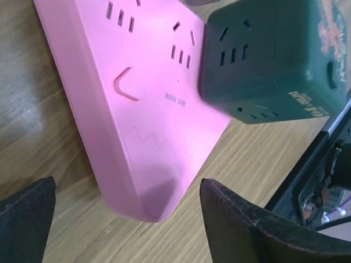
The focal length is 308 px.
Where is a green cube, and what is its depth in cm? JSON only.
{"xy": [271, 56], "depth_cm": 14.0}
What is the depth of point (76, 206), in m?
0.18
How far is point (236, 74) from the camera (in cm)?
15.2
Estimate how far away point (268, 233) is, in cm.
8.0
